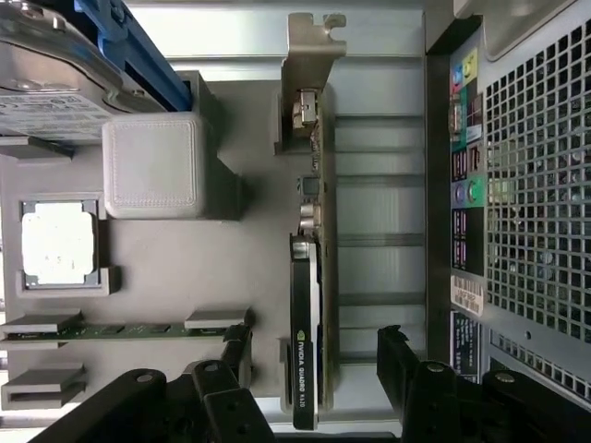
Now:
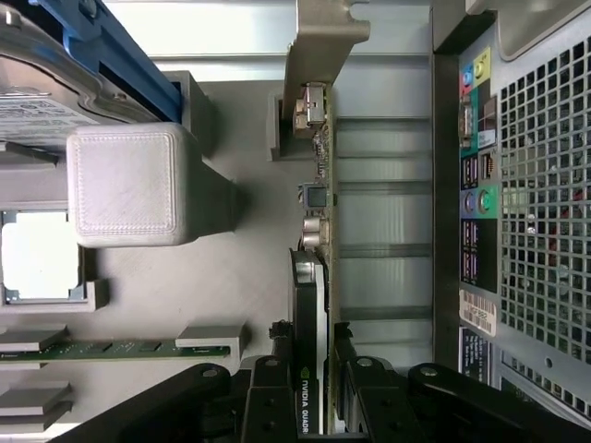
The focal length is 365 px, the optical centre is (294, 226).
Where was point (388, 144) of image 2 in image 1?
[383, 139]
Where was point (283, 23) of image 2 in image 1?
[281, 27]
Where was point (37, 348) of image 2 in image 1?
[55, 329]
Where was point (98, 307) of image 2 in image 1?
[111, 292]
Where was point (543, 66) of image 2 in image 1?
[522, 66]
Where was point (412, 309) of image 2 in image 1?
[406, 295]
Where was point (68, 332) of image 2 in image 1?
[82, 316]
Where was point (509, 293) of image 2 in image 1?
[494, 275]
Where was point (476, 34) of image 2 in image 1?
[465, 36]
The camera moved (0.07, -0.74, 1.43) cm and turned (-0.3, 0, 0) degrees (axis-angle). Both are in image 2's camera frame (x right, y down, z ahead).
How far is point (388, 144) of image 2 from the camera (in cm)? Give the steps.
Match in image 1: (383, 139)
Lens distortion: small
Without the rotation = (383, 139) rotated by (0.3, 0, 0) degrees = (383, 137)
Shift in y = 137 - 144 = -7 px, too small to triangulate
Depth by eye ≈ 22.8 cm
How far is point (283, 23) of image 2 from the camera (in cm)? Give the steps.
Match in image 1: (281, 27)
Lens distortion: small
Without the rotation = (281, 27) rotated by (0.3, 0, 0) degrees = (281, 25)
Shift in x = 281 - 283 = -2 px, too small to triangulate
Depth by eye ≈ 22.5 cm
